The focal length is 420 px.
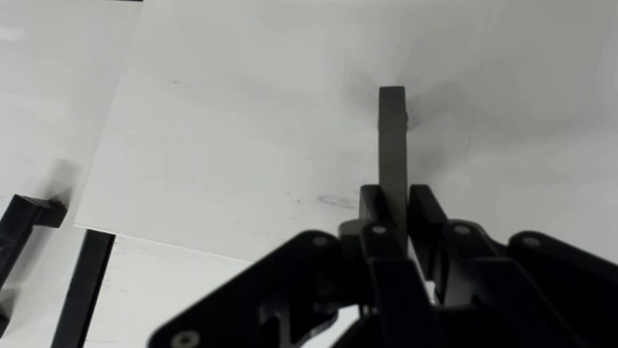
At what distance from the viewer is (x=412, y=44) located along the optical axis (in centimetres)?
22.1

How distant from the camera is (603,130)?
0.200 meters

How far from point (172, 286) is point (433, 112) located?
184mm

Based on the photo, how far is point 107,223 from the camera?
225 mm

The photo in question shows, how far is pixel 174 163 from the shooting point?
22.8 centimetres

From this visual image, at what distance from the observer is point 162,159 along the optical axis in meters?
0.230

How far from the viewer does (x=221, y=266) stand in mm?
257

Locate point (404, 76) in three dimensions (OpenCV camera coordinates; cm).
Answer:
(5.0, -5.1, 21.8)

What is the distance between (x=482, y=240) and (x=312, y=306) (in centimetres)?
5.4

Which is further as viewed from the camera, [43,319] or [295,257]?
[43,319]

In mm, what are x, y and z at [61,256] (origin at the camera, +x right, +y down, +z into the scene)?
(-162, 54, 279)

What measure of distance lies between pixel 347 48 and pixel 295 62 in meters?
0.029

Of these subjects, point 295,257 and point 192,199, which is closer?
point 295,257

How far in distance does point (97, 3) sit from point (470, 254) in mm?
334

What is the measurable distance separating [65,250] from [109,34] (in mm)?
159

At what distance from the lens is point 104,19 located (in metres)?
0.321

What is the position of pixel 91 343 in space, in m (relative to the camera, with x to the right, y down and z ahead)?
(-0.133, 0.104, 0.262)

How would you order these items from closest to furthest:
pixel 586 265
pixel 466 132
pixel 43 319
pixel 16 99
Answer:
pixel 586 265 → pixel 466 132 → pixel 43 319 → pixel 16 99

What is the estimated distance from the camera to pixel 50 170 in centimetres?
29.7

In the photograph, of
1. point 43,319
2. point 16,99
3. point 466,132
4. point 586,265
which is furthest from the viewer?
point 16,99

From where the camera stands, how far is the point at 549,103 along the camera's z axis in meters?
0.206

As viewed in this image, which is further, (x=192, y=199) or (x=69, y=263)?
(x=69, y=263)

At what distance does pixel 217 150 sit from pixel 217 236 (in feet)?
0.150
